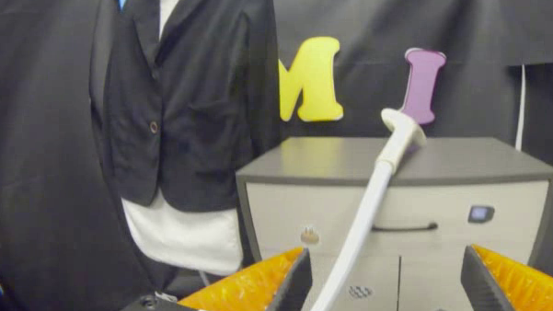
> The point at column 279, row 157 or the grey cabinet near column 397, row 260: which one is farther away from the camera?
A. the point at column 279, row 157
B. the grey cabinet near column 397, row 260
A
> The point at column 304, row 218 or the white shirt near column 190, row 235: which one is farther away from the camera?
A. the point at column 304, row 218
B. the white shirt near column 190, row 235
B
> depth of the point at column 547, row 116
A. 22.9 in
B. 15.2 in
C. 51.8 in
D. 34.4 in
A
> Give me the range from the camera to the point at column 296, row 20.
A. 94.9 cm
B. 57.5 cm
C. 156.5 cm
A
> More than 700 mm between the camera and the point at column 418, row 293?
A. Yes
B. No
B
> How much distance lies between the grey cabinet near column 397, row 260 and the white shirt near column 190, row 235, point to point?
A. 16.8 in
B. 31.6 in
A
